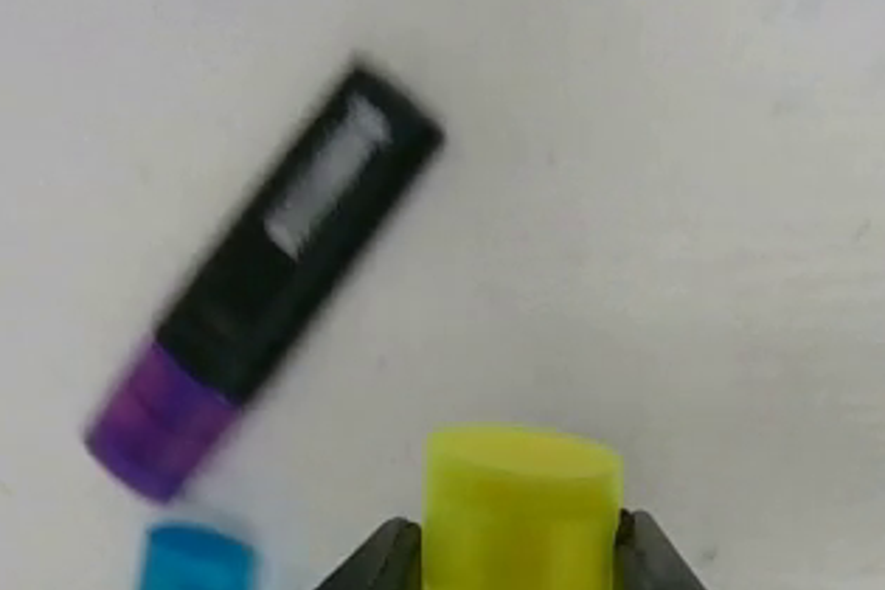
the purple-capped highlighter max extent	11cm.
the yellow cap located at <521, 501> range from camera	14cm.
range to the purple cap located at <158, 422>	24cm.
